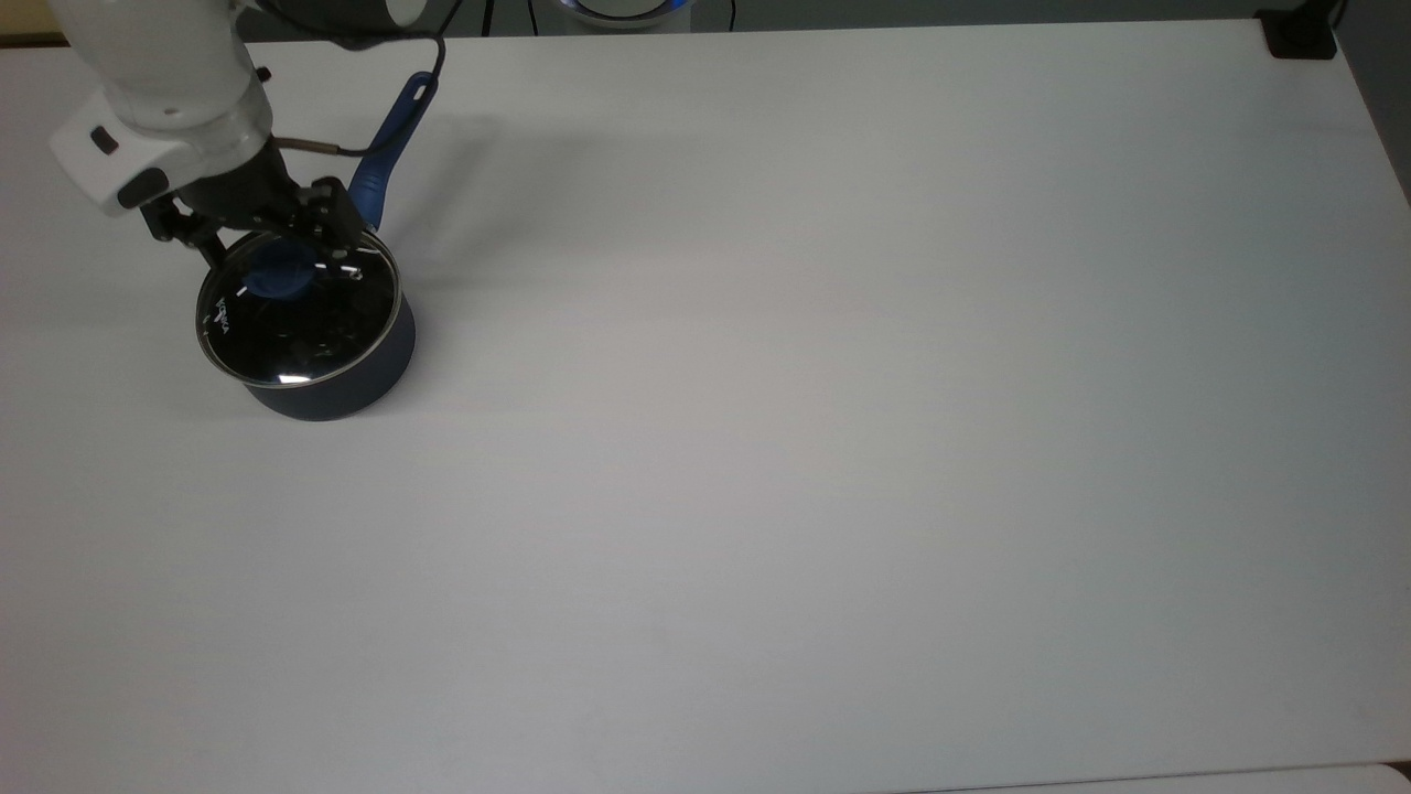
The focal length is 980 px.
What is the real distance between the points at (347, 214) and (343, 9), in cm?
20.9
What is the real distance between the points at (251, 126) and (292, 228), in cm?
12.0
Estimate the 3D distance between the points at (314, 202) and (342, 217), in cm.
2.2
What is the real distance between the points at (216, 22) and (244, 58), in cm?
4.7
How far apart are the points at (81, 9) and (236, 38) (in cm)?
10.3
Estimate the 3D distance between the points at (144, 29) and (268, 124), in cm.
12.5
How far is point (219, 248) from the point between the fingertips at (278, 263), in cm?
4.5
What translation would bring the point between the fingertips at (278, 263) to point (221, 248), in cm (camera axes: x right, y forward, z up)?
-4.2, -0.9, 1.0
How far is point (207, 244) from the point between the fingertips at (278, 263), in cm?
5.4
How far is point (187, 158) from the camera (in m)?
0.608
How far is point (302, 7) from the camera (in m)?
0.572
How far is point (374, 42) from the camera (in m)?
0.600
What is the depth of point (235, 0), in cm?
61.1
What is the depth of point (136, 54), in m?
0.535
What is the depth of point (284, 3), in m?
0.577
